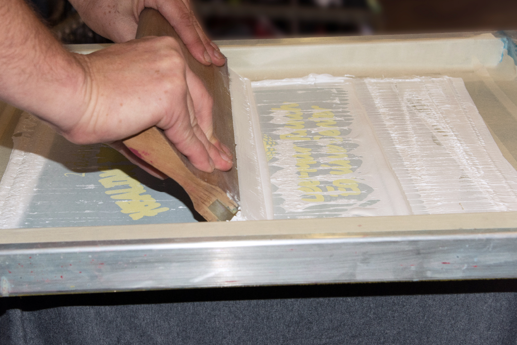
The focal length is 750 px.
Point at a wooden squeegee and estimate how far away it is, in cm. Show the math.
Position in the image: (166, 152)
Opposite edges: (153, 8), (213, 220)
Span in the image = √((213 - 153)² + (220 - 8)²) = 220 px
Actual span ≈ 23.0 cm
Distance from the camera = focal length · actual span / span in the image = 750 · 23.0 / 220 = 78.4 cm
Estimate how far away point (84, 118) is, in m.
0.723
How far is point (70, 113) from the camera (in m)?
0.716
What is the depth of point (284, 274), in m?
0.718
